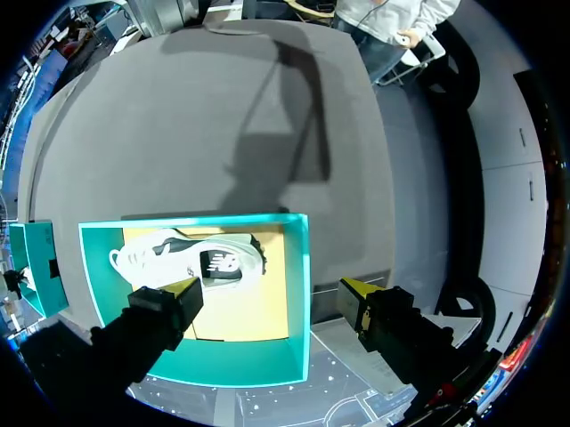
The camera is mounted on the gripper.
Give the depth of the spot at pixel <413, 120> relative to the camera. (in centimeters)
Roughly 131.3 cm.

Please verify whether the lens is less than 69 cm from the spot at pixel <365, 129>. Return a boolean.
True

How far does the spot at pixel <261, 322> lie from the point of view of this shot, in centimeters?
Roughly 35.5 cm.

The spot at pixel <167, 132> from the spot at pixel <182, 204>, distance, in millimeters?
Roughly 167 mm.

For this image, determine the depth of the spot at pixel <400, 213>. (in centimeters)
Roughly 126.4 cm.

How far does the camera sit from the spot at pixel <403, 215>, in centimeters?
Roughly 127.0 cm.

